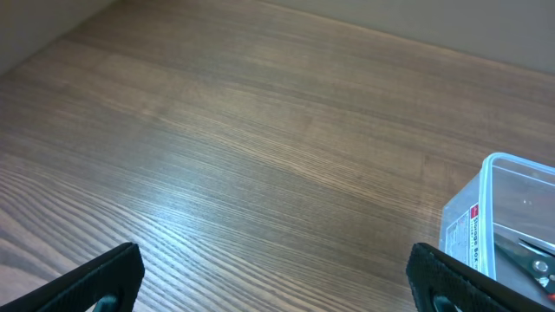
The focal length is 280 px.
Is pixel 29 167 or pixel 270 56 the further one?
pixel 270 56

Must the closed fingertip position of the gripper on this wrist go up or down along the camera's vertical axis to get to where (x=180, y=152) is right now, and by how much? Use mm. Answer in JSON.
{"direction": "up", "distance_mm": 39}

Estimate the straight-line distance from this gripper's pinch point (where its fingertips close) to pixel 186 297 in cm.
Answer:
22.0

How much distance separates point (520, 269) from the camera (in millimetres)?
304

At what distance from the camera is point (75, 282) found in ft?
0.217

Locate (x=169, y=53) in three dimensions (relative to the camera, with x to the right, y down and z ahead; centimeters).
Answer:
(-18.7, -17.8, 48.0)

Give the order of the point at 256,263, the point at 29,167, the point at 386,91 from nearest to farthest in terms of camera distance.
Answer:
the point at 256,263
the point at 29,167
the point at 386,91

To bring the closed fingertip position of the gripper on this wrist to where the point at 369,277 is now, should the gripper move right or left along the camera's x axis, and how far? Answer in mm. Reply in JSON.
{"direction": "right", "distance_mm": 96}

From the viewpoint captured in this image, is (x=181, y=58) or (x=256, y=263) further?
(x=181, y=58)

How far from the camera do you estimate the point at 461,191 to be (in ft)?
0.979

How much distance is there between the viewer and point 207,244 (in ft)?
0.983

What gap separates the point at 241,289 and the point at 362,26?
530mm

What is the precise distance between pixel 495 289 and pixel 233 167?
313 mm

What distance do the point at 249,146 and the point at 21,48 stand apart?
1.332 feet

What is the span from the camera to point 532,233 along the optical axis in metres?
0.326

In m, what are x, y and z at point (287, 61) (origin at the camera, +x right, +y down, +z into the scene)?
(0.015, -0.164, 0.484)

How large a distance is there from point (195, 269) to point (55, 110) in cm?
31.2

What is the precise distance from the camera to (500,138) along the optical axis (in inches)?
16.24

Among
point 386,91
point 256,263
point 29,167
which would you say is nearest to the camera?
point 256,263

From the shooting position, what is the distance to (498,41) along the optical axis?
504 mm

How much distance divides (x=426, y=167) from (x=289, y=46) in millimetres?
311

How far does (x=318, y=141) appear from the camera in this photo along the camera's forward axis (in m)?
0.389

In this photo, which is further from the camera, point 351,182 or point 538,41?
point 538,41

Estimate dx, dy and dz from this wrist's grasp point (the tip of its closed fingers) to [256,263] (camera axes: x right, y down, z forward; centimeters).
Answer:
(-2.2, 7.7, 19.7)

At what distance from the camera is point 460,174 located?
1.218 feet

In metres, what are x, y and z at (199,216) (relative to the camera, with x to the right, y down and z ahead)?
(-0.088, 0.067, 0.317)

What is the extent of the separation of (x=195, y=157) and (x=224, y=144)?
0.041m
